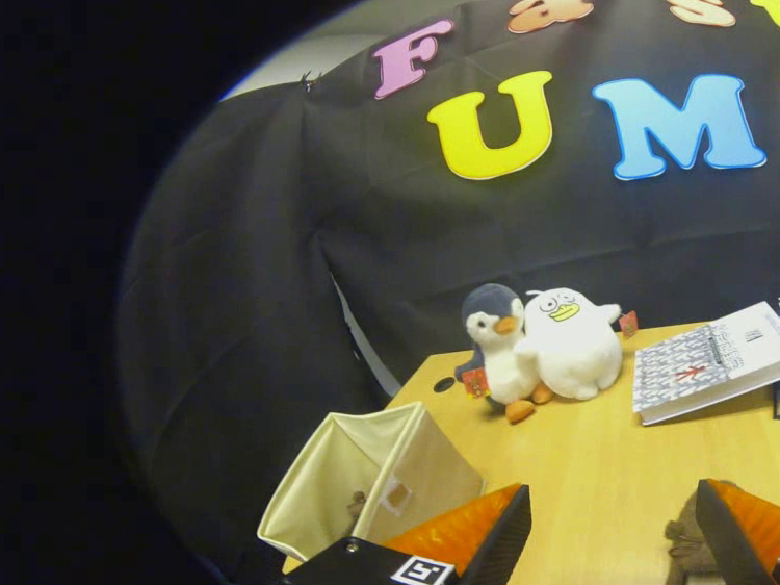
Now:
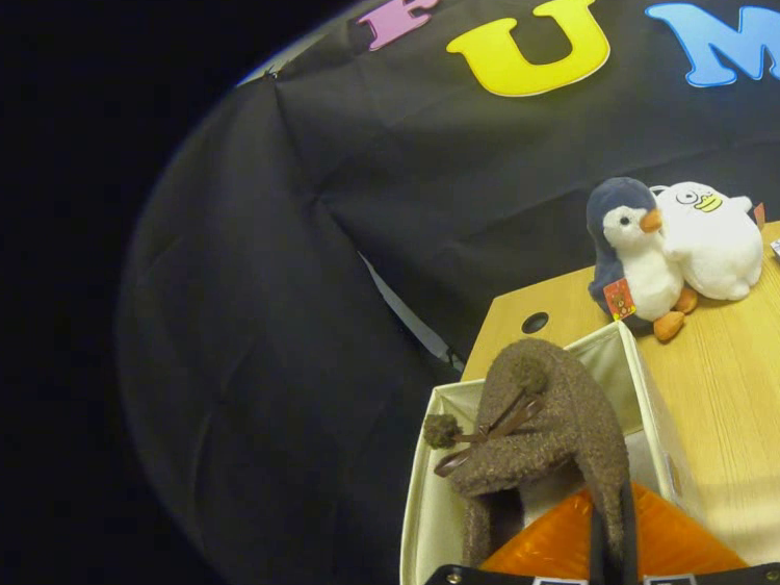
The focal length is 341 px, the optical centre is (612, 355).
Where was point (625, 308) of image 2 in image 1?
[480, 391]
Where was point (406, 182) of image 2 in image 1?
[380, 241]
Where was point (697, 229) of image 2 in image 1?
[546, 335]
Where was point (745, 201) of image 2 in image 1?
[614, 309]
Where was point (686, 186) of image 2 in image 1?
[555, 294]
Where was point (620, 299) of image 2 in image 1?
[476, 383]
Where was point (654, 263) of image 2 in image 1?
[507, 360]
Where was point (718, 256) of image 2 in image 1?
[559, 361]
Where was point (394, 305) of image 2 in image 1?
[357, 342]
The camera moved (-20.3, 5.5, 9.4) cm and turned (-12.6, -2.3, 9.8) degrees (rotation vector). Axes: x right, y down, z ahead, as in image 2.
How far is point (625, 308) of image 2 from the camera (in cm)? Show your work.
Match in image 1: (480, 391)
Lens distortion: too large to triangulate
Depth ≈ 42.7 cm
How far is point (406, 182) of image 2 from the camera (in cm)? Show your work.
Match in image 1: (380, 241)
Lens distortion: too large to triangulate
Depth ≈ 58.5 cm
